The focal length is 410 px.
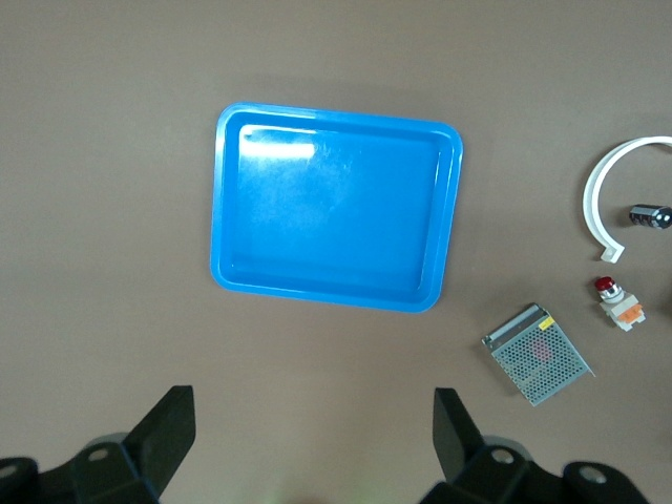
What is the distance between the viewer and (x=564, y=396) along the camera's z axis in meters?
0.63

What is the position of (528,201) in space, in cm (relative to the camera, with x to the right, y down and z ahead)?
(27.0, -7.9, 57.8)

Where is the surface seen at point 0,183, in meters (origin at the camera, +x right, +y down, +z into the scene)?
(-0.506, -0.110, 0.603)

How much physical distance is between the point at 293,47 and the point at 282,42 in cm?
1.6

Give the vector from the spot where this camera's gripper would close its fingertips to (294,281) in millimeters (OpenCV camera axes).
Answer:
(-56, -25, 442)

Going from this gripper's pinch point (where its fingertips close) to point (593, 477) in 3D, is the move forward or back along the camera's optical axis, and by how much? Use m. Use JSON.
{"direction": "back", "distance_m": 0.070}

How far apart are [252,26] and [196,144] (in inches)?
6.96

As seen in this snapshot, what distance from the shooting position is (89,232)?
613mm

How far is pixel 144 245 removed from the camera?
2.011ft

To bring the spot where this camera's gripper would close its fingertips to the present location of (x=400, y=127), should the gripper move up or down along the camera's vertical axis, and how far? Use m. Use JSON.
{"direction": "up", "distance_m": 0.233}

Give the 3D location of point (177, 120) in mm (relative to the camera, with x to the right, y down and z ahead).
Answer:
(-229, -194, 575)

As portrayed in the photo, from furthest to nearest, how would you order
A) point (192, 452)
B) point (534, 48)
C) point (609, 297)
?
point (192, 452), point (609, 297), point (534, 48)

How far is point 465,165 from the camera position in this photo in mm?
571

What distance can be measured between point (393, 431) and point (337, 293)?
0.835 feet

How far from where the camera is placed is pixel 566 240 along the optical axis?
0.59 metres

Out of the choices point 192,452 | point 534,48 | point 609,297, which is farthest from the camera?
point 192,452

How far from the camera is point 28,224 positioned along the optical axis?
61.4cm

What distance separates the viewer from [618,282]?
0.59 metres

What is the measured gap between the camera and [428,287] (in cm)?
58.6

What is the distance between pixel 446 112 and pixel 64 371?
71.9 cm

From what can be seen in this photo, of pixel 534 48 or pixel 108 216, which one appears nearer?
pixel 534 48

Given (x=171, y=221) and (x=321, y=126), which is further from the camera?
(x=171, y=221)

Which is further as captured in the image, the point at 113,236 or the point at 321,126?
the point at 113,236

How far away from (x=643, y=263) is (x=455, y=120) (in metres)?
0.35

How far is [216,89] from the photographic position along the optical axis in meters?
0.56

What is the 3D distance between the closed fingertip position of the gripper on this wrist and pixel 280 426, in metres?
0.55

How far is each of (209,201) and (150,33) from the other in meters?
0.24
